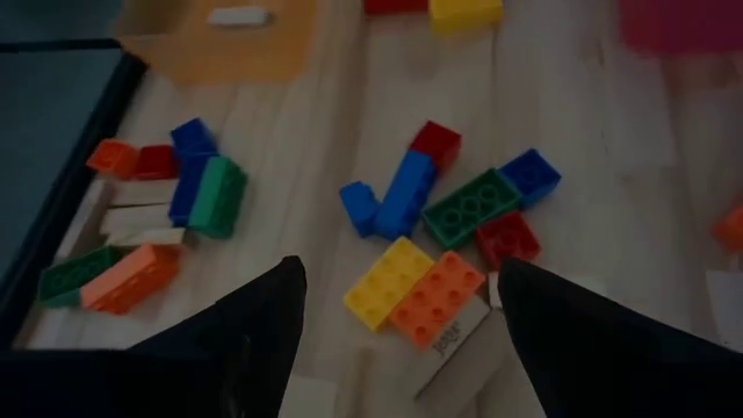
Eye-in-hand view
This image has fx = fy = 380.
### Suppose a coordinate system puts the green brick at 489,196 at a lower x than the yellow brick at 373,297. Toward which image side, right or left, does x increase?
Left.

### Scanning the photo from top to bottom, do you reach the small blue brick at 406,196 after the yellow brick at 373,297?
No.

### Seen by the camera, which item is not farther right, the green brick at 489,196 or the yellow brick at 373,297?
The yellow brick.

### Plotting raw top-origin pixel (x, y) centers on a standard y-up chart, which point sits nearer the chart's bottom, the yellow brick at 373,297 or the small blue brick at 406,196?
The small blue brick.

